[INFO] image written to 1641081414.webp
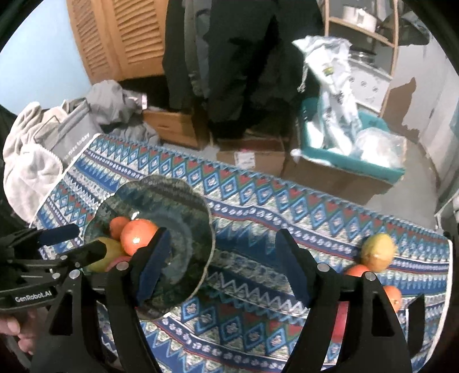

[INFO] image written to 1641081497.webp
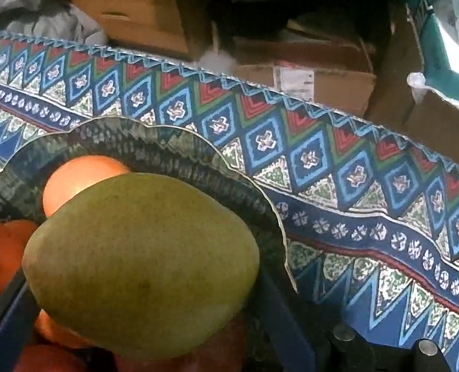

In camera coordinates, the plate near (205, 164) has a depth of 19 centimetres.
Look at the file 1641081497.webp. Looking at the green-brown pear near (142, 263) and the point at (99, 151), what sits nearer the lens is the green-brown pear near (142, 263).
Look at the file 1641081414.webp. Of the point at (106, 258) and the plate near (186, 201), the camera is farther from the plate near (186, 201).
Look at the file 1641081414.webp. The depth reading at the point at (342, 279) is 7 centimetres.
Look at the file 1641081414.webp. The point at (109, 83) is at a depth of 60 centimetres.
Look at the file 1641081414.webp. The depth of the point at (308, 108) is 50 centimetres.
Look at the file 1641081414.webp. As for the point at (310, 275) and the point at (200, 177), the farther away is the point at (200, 177).
